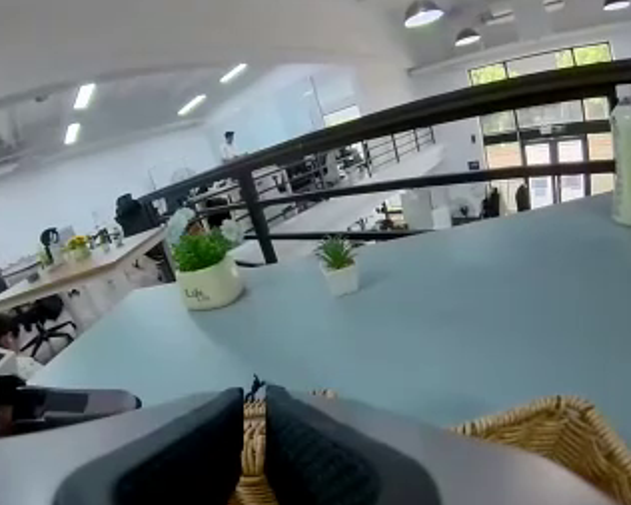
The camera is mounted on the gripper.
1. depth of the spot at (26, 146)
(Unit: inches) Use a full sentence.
In this image, the depth of the spot at (26, 146) is roughly 136.5 inches.
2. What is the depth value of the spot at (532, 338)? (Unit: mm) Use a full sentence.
The estimated depth of the spot at (532, 338) from the camera is 278 millimeters.
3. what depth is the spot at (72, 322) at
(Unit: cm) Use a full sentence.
Relative to the camera, the spot at (72, 322) sits at a depth of 232.6 centimeters.
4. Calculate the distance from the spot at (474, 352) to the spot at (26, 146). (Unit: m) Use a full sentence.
The actual distance between the spot at (474, 352) and the spot at (26, 146) is close to 6.132 meters.
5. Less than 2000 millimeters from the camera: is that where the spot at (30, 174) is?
No.
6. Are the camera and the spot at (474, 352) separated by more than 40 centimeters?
No.
